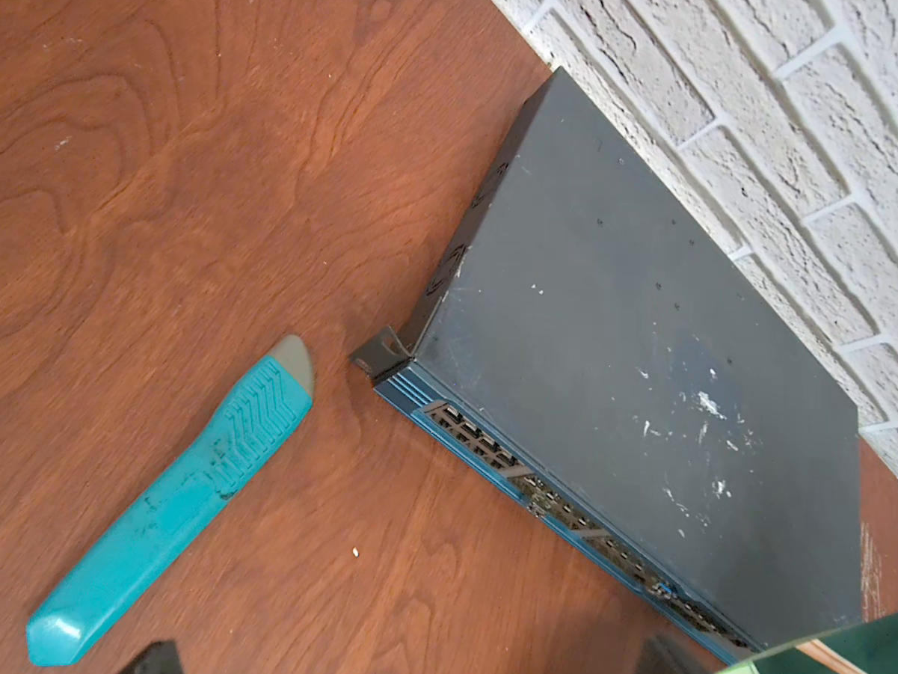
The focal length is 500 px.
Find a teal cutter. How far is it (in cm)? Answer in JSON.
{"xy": [262, 409], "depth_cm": 24.1}
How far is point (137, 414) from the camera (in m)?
0.227
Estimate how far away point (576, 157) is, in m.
0.370
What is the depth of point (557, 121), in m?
0.369
